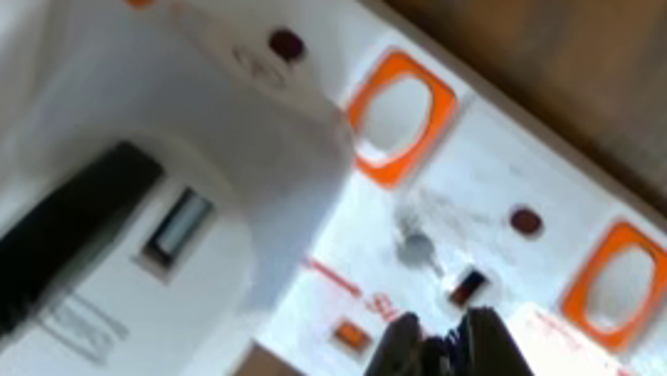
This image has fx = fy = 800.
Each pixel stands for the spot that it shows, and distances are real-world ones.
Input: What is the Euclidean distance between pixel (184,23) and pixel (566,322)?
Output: 0.089m
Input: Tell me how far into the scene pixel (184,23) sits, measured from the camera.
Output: 0.120m
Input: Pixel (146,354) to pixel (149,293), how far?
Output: 0.010m
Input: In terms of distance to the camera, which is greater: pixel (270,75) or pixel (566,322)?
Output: pixel (566,322)
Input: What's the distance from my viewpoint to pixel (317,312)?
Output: 0.158m
